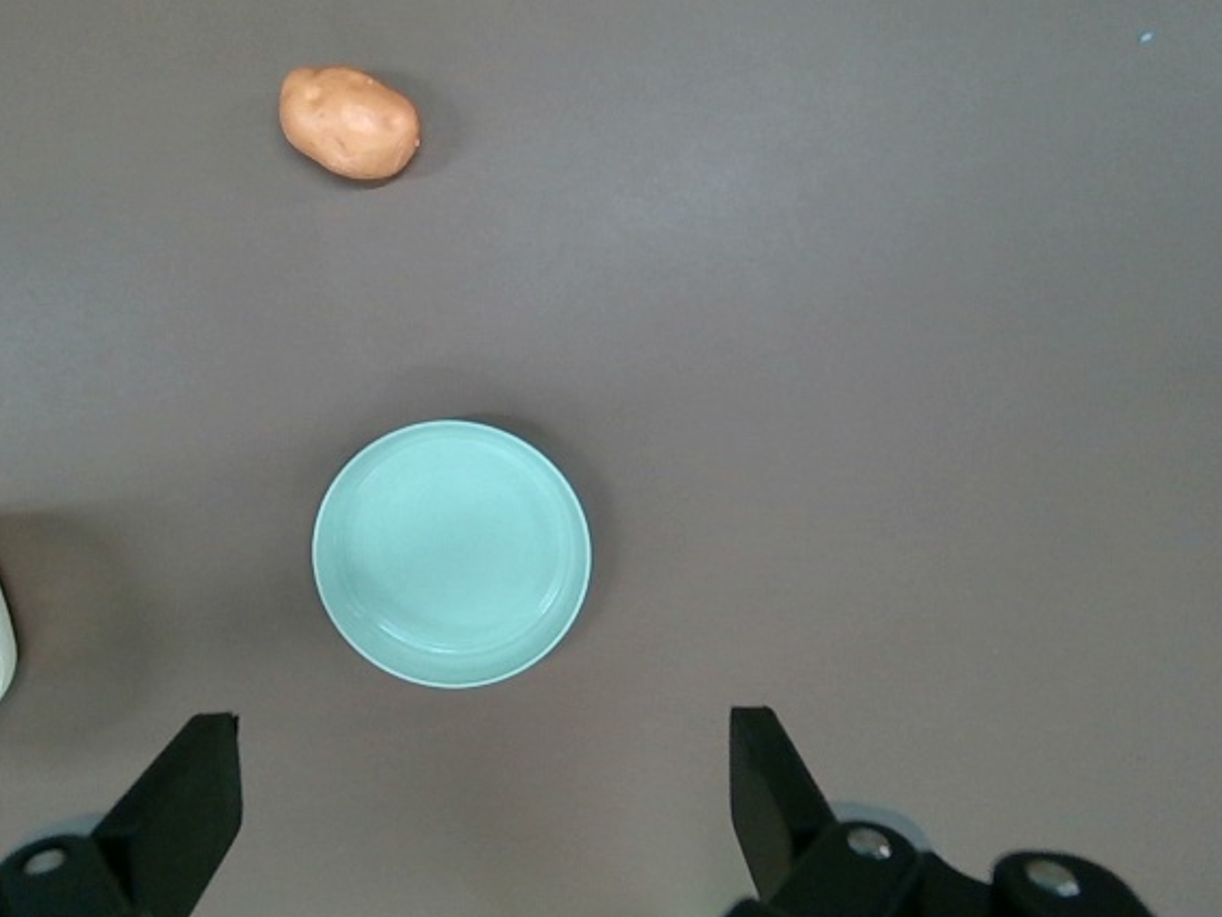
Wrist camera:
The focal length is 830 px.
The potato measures 9.5 cm across.
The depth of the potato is 53.0 cm.
